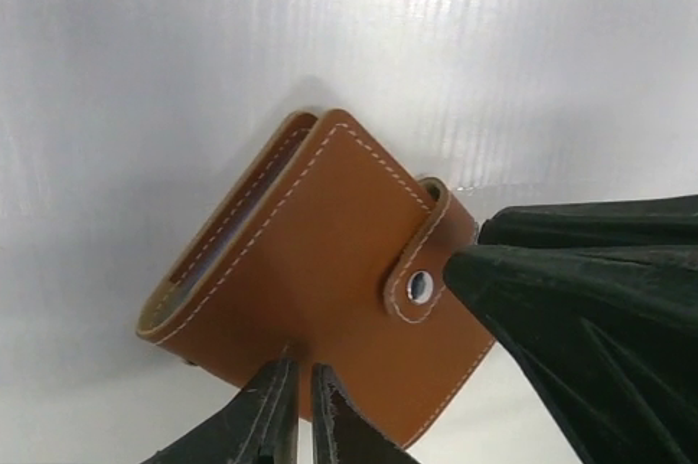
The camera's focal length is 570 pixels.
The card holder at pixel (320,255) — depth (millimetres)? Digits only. 148
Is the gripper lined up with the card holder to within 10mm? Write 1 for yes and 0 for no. 0
